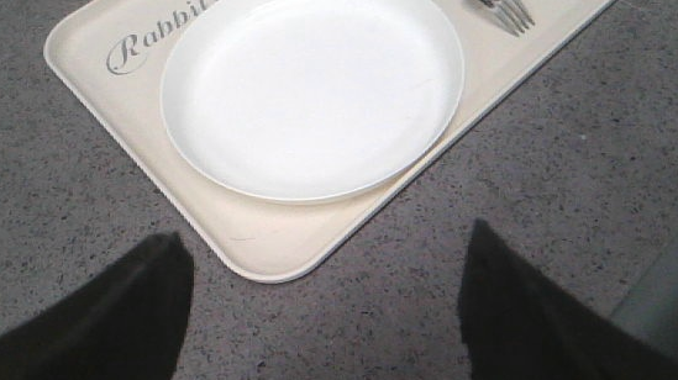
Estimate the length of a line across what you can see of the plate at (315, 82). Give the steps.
Physical span: about 18.2 cm
Edge pixels: (161, 85), (462, 85)
Span in the image = 462 - 161 = 301 px
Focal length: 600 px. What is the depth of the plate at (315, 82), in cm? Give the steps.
Distance from the camera = focal length * physical span / span in the image = 600 * 18.2 / 301 = 36.3 cm
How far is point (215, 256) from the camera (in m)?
0.324
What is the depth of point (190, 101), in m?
0.378
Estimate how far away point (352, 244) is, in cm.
31.9
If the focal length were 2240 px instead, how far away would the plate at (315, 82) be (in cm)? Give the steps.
Distance from the camera = focal length * physical span / span in the image = 2240 * 18.2 / 301 = 135.4 cm
